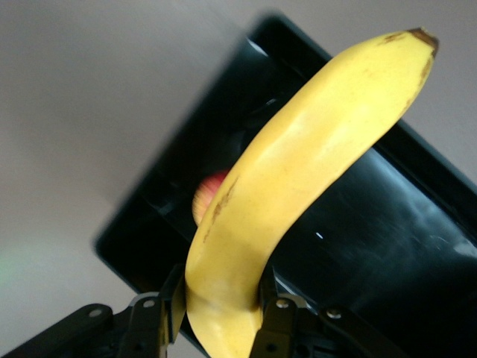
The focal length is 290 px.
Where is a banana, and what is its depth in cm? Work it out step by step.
Pixel: (298, 187)
Opposite edges: (194, 332), (387, 33)
Size in the image = √((387 - 194)² + (332 - 33)²) = 356 px
Actual size ≈ 16.4 cm
Distance = focal length · actual size / size in the image = 290 · 16.4 / 356 = 13.4 cm
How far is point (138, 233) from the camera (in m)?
0.300
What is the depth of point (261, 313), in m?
0.142
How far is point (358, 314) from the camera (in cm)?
30.9
